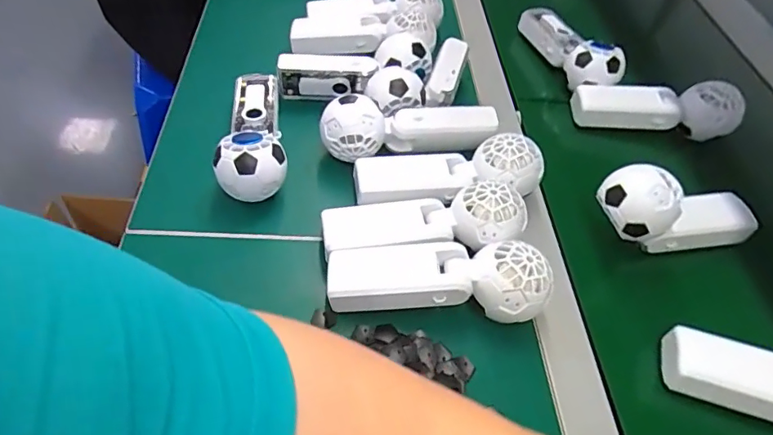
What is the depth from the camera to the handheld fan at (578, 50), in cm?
60.1
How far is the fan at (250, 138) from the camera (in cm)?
47.0
